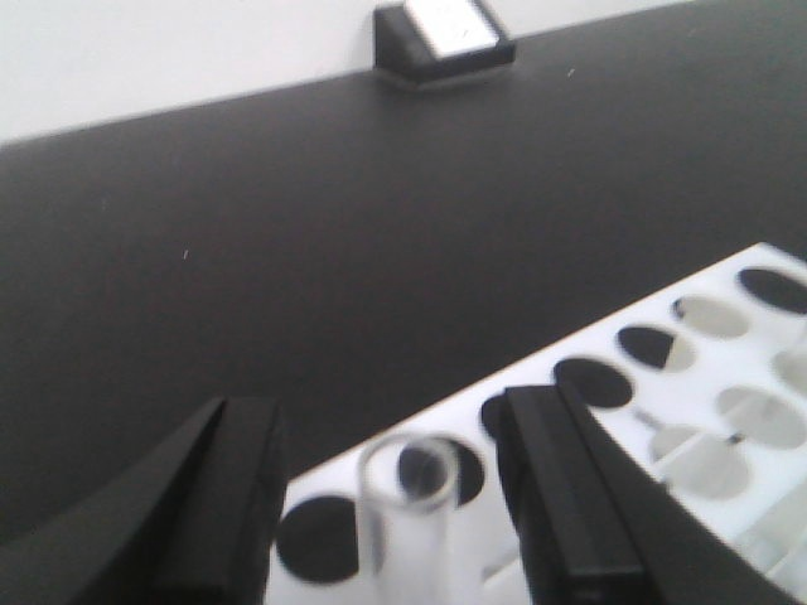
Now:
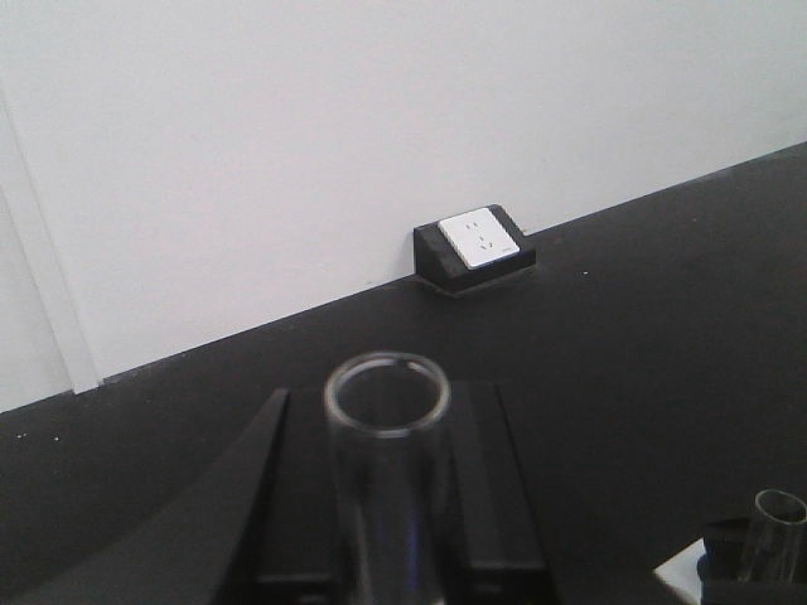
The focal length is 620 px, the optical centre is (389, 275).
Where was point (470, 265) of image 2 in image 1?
[440, 54]
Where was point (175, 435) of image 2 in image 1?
[68, 205]
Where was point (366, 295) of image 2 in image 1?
[314, 84]
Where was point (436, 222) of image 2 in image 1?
[403, 2]
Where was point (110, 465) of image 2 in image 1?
out of view
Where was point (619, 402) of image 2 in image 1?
[607, 188]
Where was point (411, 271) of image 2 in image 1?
[370, 60]
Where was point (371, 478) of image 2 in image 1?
moved
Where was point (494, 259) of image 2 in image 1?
[468, 49]
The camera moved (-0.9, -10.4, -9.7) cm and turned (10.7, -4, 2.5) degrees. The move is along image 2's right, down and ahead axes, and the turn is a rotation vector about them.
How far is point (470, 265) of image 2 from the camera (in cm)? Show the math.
Same point in image 1: (440, 54)
Lens distortion: small
Without the rotation = (440, 54) rotated by (-10.7, 4, -2.5) degrees = (474, 174)
Shift in y = 174 - 265 = -91 px
Pixels from centre = 174 - 275 = -101 px
Depth = (focal length * move down - pixels from centre * move ahead) / shift = (620 * (-10.4) - (-101) * (-9.7)) / (-91) = (-6448 - 979.7) / (-91) = -7427.7 / (-91) = 81.6 cm
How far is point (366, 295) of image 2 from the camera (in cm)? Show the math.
Same point in image 1: (314, 84)
Lens distortion: small
Without the rotation = (314, 84) rotated by (-10.7, 4, -2.5) degrees = (354, 208)
Shift in y = 208 - 295 = -87 px
Pixels from centre = 208 - 275 = -67 px
Depth = (focal length * move down - pixels from centre * move ahead) / shift = (620 * (-10.4) - (-67) * (-9.7)) / (-87) = (-6448 - 649.9) / (-87) = -7097.9 / (-87) = 81.6 cm
